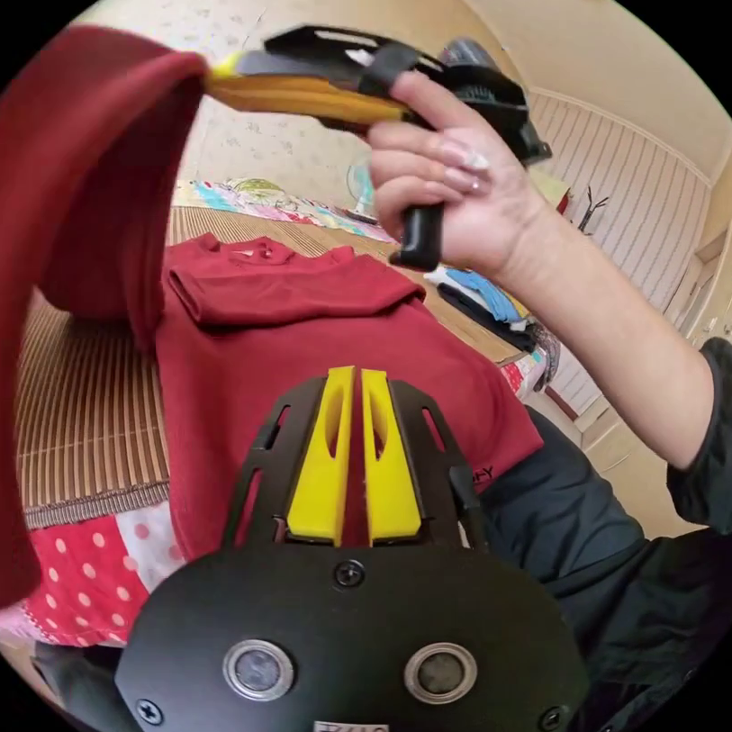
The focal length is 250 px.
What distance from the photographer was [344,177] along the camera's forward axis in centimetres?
194.8

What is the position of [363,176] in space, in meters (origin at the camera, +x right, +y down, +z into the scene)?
(-0.015, -1.539, 1.729)

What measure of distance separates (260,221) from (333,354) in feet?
2.88

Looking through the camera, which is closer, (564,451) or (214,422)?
(214,422)

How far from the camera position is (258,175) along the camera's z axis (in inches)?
60.72

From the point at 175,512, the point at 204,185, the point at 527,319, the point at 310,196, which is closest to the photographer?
the point at 175,512

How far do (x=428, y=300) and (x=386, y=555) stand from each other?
2.682 feet

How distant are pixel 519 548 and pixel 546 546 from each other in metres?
0.06

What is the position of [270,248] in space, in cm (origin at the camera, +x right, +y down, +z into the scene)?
(-24.1, -29.9, 58.1)

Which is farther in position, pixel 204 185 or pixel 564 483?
pixel 204 185

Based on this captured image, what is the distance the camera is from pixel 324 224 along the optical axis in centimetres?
127.3

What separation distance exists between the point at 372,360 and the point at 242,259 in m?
0.35

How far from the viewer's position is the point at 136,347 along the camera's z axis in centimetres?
21.7

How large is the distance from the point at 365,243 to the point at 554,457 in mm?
1201

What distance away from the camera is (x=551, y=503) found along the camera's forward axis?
0.36 m

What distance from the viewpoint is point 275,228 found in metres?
0.88

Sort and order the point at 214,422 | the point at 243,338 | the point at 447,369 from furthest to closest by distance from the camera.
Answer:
the point at 447,369 → the point at 243,338 → the point at 214,422

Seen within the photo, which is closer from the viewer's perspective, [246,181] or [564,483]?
[564,483]

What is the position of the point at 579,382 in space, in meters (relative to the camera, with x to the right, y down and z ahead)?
(2.663, 0.176, 2.499)

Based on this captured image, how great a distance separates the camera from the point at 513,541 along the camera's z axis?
0.38 meters

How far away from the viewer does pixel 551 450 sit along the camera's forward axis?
1.334 feet

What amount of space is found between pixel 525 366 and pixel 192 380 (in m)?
0.91

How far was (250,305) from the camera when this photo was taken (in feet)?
1.09
